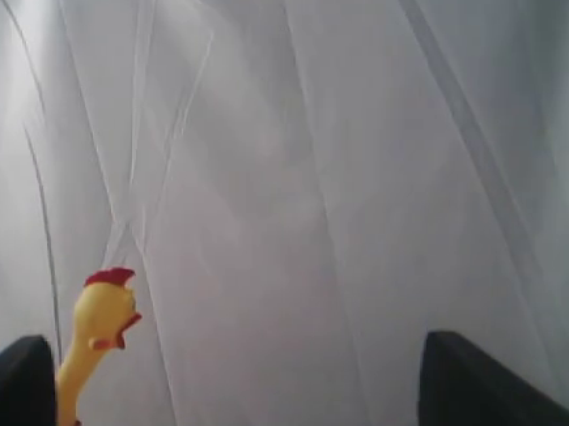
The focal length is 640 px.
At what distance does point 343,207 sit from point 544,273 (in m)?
0.237

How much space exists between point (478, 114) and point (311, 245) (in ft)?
0.801

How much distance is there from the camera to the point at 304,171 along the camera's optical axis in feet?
2.584

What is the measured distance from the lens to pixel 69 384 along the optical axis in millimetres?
563

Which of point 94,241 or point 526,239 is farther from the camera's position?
point 94,241

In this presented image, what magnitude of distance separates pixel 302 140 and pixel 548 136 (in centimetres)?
27.6

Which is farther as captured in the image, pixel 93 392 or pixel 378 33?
pixel 93 392

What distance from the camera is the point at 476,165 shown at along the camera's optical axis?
2.508 ft

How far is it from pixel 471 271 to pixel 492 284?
2.7 cm

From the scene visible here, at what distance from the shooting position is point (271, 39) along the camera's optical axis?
784 millimetres

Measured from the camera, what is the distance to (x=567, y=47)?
2.452ft

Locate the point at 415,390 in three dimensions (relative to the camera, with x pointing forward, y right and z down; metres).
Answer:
(0.786, 0.155, 0.211)

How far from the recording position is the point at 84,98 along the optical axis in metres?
0.817

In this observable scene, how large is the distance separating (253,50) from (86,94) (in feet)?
0.733

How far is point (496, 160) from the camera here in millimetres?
762

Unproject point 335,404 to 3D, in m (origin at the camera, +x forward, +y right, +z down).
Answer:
(0.800, 0.062, 0.235)

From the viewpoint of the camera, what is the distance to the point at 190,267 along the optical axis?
2.679 ft

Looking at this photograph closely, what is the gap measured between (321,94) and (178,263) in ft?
0.909

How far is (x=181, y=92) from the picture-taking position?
0.801 metres

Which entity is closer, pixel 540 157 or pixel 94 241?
pixel 540 157

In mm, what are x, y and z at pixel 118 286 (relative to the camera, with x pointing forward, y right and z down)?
(552, -144, 64)
